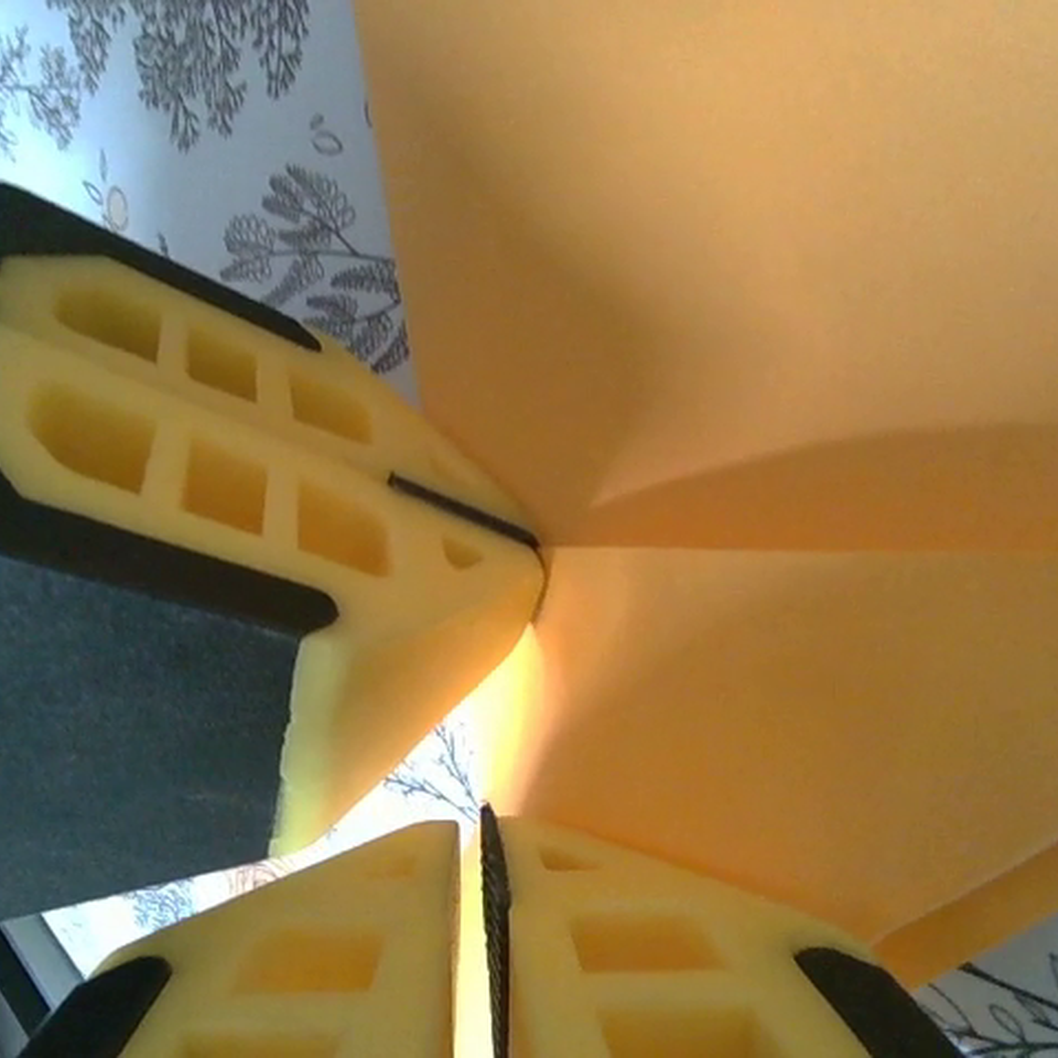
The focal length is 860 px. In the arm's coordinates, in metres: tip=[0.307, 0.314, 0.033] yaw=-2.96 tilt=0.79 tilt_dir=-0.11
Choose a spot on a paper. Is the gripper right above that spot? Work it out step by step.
Paper: at (794, 439)
Where the gripper would land: (579, 790)
Error right in the image ≈ 0.024 m
Error up in the image ≈ 0.044 m
Image right, in the arm's axes = (cos(yaw), sin(yaw)) = (cos(-2.96), sin(-2.96)) = (-0.984, -0.181)
Image up, in the arm's axes = (-sin(yaw), cos(yaw)) = (0.181, -0.984)
Move = error right × image right + error up × image up = 0.024 × (-0.984, -0.181) + 0.044 × (0.181, -0.984) = (-0.016, -0.048) m
New position = tip + move = (0.307, 0.314) + (-0.016, -0.048) = (0.291, 0.266) m
Length of the move = √((-0.016)² + (-0.048)²) = 0.051 m
Lined up (within 0.02 m)? 0.051 ≥ 0.02, so no
